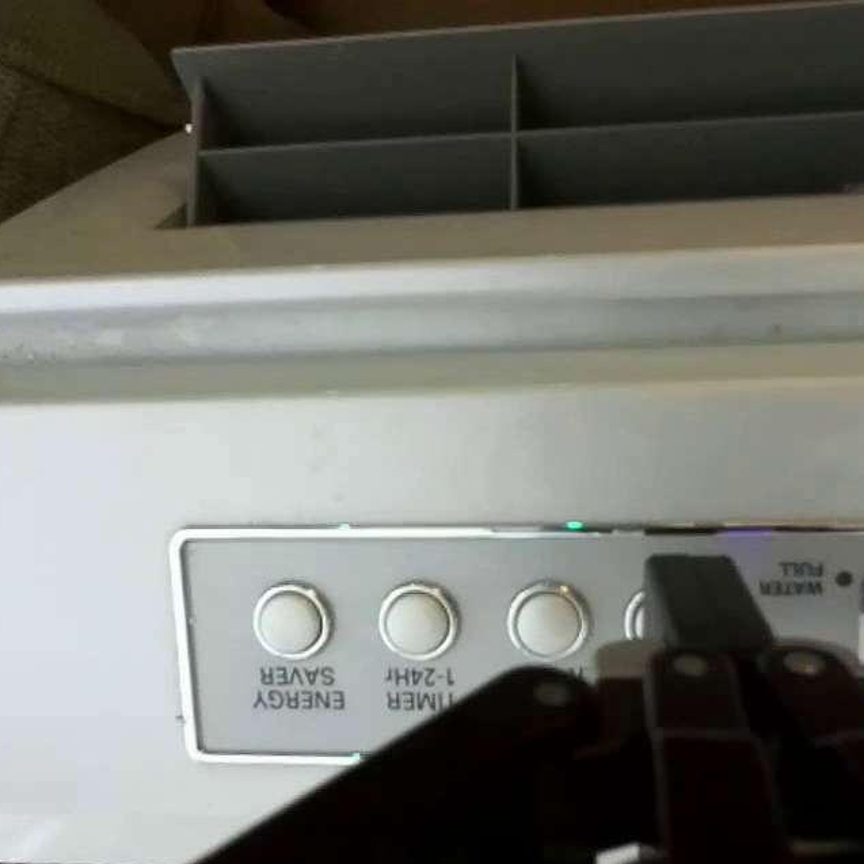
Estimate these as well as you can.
**Question:** What's the white button at 418,615's width?
**Answer:** About 1.5 centimetres across.

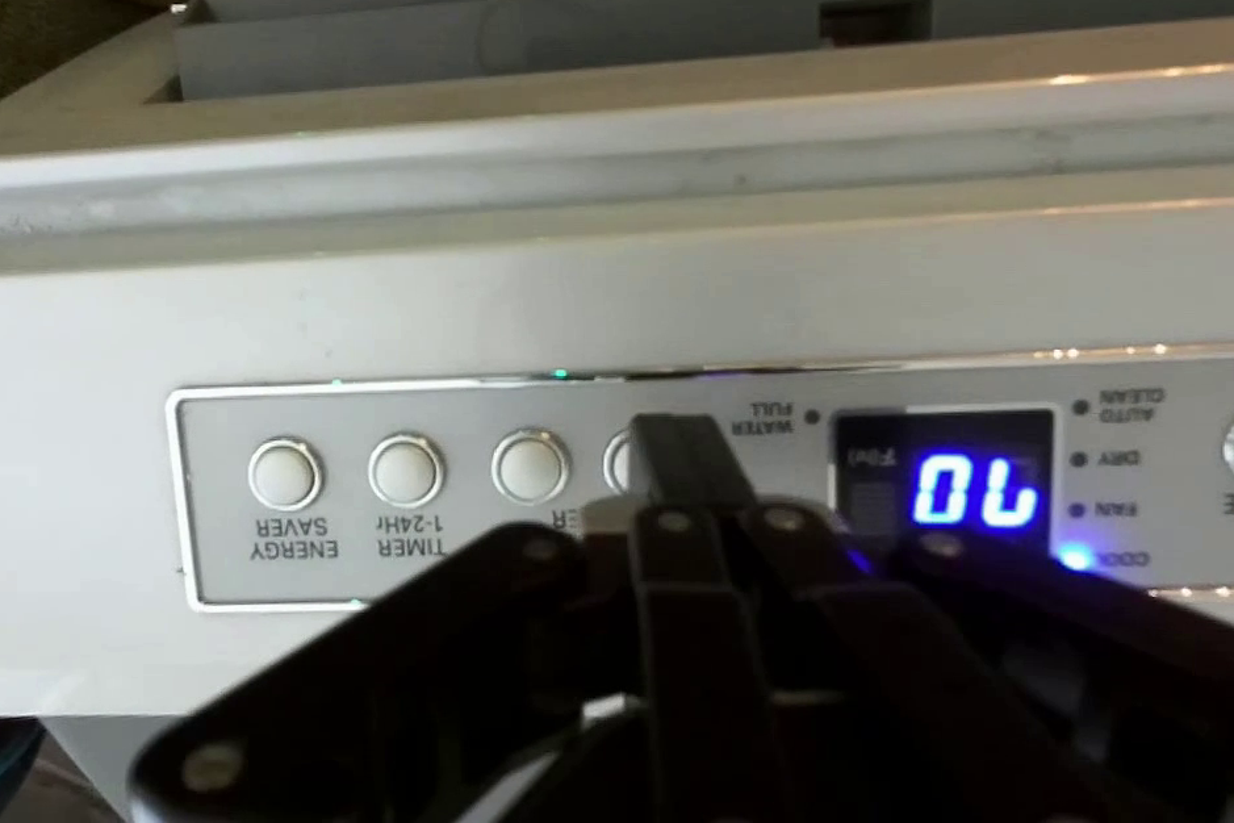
**Question:** What's the small button at 281,463's width?
**Answer:** About 1.5 centimetres across.

